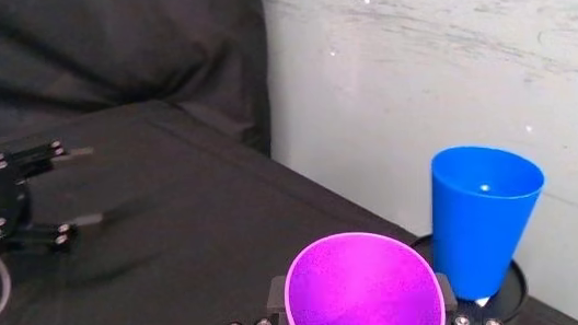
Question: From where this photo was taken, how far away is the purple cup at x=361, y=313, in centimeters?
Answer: about 17.1 cm

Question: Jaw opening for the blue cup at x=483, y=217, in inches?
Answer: about 2.0 in

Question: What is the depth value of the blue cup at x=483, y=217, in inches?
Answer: about 9.0 in

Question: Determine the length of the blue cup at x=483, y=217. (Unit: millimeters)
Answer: about 94 mm

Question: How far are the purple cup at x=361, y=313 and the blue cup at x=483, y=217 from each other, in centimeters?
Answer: about 9.5 cm

